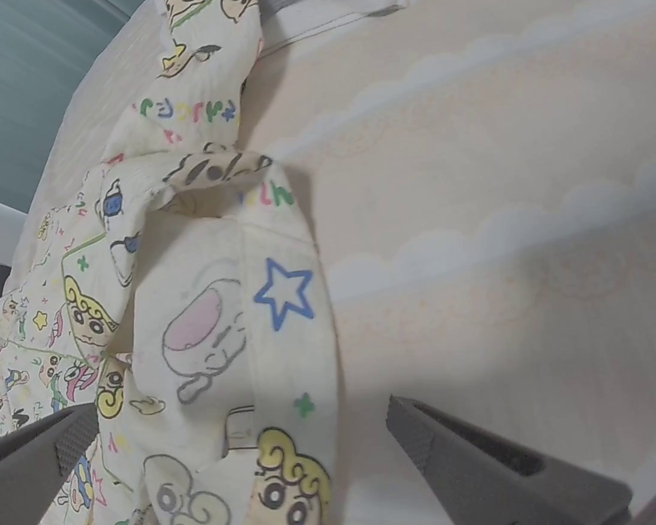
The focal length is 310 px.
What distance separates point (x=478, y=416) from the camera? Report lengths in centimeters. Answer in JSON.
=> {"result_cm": 8.7}
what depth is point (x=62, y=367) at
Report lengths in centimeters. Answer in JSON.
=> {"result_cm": 19.5}
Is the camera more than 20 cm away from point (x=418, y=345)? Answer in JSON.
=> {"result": false}
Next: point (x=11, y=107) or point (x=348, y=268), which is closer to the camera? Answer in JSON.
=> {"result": "point (x=348, y=268)"}
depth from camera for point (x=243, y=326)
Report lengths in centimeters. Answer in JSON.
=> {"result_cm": 11.2}
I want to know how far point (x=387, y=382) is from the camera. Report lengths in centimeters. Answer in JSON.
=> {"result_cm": 10.2}
